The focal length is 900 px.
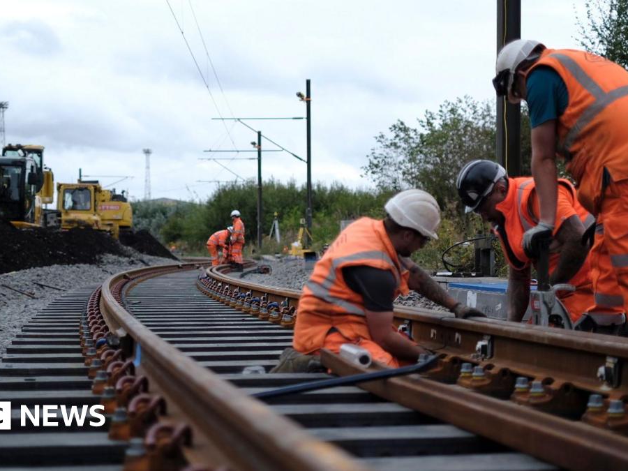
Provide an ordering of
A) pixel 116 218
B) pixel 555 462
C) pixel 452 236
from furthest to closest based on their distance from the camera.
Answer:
pixel 116 218 → pixel 452 236 → pixel 555 462

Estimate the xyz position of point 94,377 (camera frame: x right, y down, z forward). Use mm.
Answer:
(-1066, 688, 4348)

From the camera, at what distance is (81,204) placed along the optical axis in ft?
128

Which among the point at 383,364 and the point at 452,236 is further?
the point at 452,236

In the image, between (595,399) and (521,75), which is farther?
(521,75)

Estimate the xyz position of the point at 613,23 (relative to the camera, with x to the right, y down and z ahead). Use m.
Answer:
(8.91, -6.31, 26.61)

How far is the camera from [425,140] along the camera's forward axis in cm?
3766

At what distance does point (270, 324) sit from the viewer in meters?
7.17

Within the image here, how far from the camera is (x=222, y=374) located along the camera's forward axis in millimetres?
4246

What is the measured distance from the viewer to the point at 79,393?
388cm

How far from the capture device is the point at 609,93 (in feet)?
13.4

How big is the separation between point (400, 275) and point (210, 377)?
6.41ft

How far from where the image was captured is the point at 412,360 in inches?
167

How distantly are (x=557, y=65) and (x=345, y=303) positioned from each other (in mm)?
1479

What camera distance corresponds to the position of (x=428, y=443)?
270cm

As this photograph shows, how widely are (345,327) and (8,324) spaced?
5.65 metres

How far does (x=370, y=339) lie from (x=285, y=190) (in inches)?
2268

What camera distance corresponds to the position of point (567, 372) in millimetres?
3682

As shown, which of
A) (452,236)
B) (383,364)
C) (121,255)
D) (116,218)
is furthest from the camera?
(116,218)

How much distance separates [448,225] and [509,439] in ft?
44.6

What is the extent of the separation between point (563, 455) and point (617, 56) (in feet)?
84.8

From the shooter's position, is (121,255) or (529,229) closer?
(529,229)

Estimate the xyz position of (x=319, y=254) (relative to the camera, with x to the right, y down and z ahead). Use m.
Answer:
(0.15, 0.54, 25.56)
